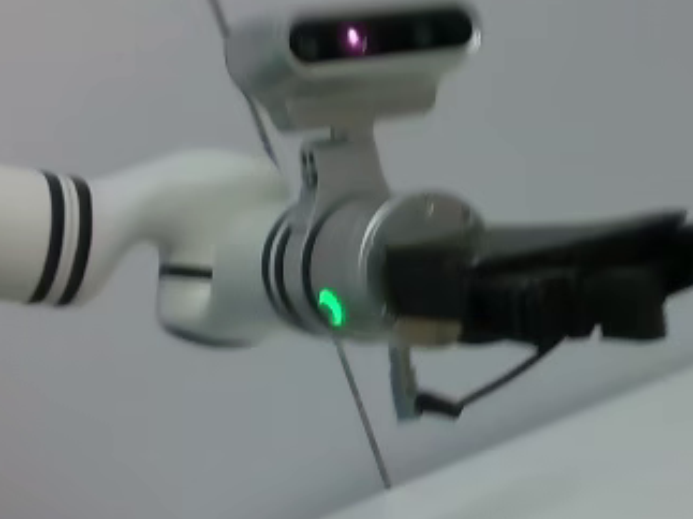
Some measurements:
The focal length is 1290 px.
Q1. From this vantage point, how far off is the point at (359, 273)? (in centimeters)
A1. 47.3 cm

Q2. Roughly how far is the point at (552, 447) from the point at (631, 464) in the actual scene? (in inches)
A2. 3.7 in

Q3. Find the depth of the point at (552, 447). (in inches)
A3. 34.3 in

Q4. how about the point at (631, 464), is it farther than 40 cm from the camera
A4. Yes

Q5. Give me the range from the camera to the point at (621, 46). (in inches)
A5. 36.4 in

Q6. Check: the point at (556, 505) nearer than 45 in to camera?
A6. Yes

